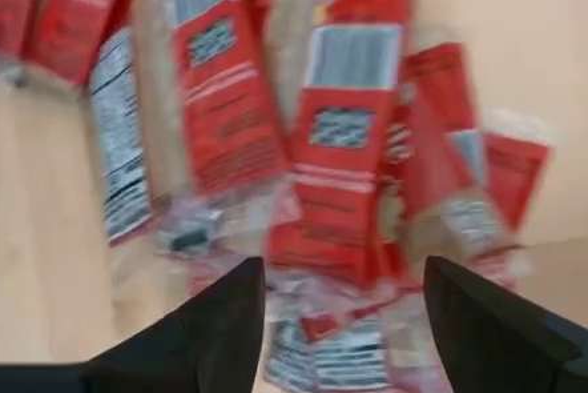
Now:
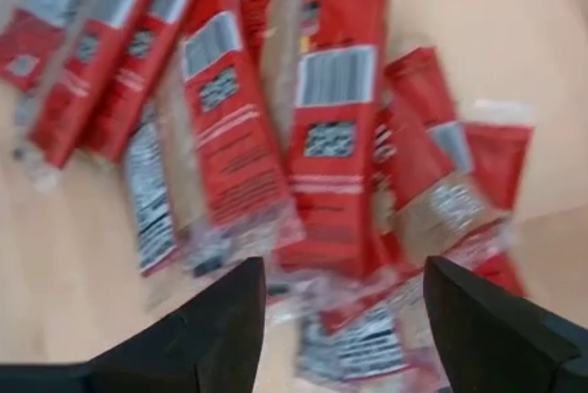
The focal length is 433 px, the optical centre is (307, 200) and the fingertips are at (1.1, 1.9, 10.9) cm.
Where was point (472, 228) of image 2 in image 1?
[482, 250]
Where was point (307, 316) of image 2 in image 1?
[288, 319]
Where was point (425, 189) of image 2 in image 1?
[438, 201]
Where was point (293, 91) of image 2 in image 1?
[302, 65]
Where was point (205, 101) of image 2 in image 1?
[194, 55]
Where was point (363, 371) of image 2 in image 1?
[341, 384]
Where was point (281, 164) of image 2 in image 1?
[281, 140]
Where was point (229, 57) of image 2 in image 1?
[225, 6]
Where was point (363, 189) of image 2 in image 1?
[372, 189]
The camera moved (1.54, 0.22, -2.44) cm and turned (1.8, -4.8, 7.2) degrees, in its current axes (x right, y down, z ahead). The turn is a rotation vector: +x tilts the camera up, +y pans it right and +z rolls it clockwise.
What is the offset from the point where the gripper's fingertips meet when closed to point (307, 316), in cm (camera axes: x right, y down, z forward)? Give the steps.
In image 1: (288, 319)
Lens distortion: small
Corrected for the turn = (288, 319) rotated by (-1.8, 4.8, -7.2) degrees = (340, 333)
Shift in x = 340 - 307 = 33 px
Pixels from centre = 340 - 307 = 33 px
Depth = (focal length · move right - pixels from centre · move ahead) / shift = (433 · 1.54 - 33 · (-2.44)) / 33 = (666.82 - (-80.52)) / 33 = 747.34 / 33 = 22.6 cm
Right of the camera = (x - centre x) · depth / focal length = (307 - 307) · 22.6 / 433 = 0.0 cm
Down from the camera = (y - centre y) · depth / focal length = (316 - 200) · 22.6 / 433 = 6.1 cm
Offset = (right, down, depth) - fingertips = (0.0, 6.1, 22.6) - (1.1, 1.9, 10.9) = (-1.1, 4.2, 11.7) cm
Between the fingers? no
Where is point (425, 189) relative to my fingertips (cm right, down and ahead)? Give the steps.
In image 1: (438, 201)
Lens distortion: small
Corrected for the turn = (438, 201) rotated by (-1.8, 4.8, -7.2) degrees = (479, 196)
Shift in x = 479 - 425 = 54 px
Pixels from centre = 479 - 307 = 172 px
Depth = (focal length · move right - pixels from centre · move ahead) / shift = (433 · 1.54 - 172 · (-2.44)) / 54 = (666.82 - (-419.68)) / 54 = 1086.5 / 54 = 20.1 cm
Right of the camera = (x - centre x) · depth / focal length = (425 - 307) · 20.1 / 433 = 5.5 cm
Down from the camera = (y - centre y) · depth / focal length = (189 - 200) · 20.1 / 433 = -0.5 cm
Offset = (right, down, depth) - fingertips = (5.5, -0.5, 20.1) - (1.1, 1.9, 10.9) = (4.4, -2.4, 9.2) cm
Between the fingers? no
